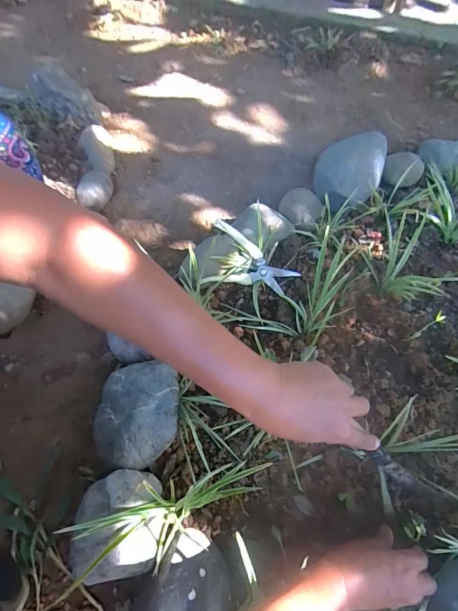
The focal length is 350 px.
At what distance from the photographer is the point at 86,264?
262 mm

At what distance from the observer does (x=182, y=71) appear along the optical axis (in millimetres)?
1076

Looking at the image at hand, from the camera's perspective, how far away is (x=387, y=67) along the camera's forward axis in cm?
102.1

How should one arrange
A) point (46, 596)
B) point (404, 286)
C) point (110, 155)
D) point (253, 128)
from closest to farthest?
point (46, 596), point (404, 286), point (110, 155), point (253, 128)

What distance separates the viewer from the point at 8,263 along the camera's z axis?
0.799 feet

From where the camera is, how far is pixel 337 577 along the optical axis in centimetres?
33.4

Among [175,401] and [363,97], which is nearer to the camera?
[175,401]

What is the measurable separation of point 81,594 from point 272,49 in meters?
1.342

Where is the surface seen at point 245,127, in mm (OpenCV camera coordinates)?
(46, -442, 917)

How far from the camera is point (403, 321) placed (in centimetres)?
58.9

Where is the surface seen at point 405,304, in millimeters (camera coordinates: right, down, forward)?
(310, 3, 601)

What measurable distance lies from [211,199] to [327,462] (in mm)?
550

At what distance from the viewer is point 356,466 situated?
491 mm

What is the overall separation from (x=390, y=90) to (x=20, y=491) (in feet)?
4.024

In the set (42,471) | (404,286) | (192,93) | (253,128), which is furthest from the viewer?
(192,93)

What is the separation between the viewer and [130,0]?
123.4 cm

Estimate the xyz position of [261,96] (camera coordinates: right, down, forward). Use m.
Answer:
(0.091, -0.553, 0.982)

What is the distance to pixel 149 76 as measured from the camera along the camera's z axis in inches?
41.43

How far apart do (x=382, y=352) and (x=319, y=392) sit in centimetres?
28.6

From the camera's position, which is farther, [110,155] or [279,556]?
[110,155]

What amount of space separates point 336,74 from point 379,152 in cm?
45.4

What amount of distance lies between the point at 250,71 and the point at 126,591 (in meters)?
1.214

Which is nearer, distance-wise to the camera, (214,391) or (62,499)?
(214,391)
